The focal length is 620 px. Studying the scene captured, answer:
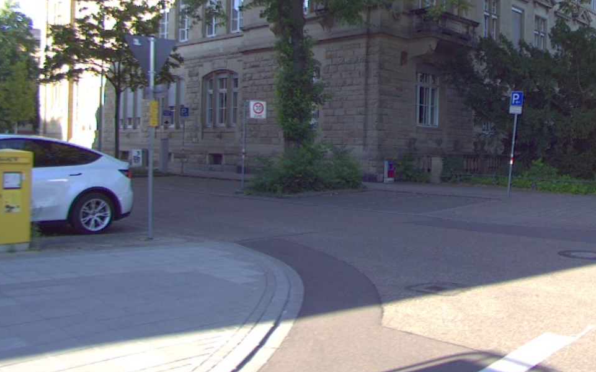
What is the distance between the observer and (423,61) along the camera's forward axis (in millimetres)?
26772

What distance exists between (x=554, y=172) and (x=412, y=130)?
260 inches

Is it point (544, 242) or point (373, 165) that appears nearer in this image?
point (544, 242)

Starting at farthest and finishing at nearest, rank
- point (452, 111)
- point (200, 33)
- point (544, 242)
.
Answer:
point (200, 33) → point (452, 111) → point (544, 242)

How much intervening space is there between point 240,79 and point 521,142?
579 inches

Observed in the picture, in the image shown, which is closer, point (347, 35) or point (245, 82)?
point (347, 35)

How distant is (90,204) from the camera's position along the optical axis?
36.4 ft

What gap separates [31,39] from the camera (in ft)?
215

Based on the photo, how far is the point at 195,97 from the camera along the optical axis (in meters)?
34.9

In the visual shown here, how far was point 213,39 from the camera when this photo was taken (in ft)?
111

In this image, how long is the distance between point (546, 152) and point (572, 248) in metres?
13.6

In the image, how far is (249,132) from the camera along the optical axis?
30445 millimetres

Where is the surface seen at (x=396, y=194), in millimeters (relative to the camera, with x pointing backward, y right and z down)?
(-19390, 3152, 258)

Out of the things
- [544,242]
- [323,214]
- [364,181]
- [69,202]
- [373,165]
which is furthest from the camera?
[373,165]

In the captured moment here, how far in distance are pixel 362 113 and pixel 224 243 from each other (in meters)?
16.0

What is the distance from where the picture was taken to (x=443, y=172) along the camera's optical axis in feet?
80.2

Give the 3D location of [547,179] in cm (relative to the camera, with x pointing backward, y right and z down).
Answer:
(-2129, 897, -20)

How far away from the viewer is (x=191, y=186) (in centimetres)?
2372

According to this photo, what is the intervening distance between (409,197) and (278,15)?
305 inches

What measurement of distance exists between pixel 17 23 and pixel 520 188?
58.0 meters

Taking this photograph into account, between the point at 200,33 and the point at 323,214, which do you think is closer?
the point at 323,214

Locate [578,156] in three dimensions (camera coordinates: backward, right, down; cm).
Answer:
(-2157, 1032, -101)

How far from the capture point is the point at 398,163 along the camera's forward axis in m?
25.2
